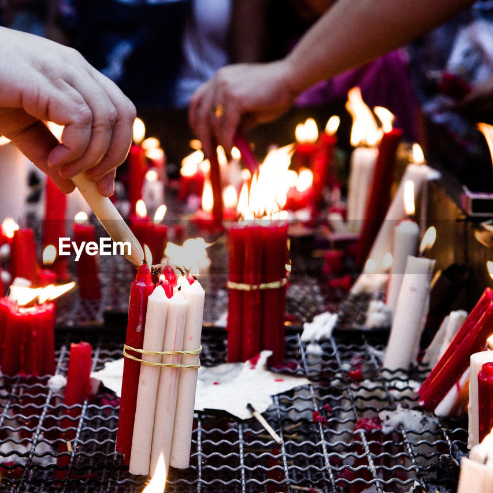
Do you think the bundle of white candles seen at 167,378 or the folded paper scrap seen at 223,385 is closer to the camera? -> The bundle of white candles, I think.
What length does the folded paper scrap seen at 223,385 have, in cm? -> 16.5cm end to end.
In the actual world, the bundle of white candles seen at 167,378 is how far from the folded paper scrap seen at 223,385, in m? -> 0.144m
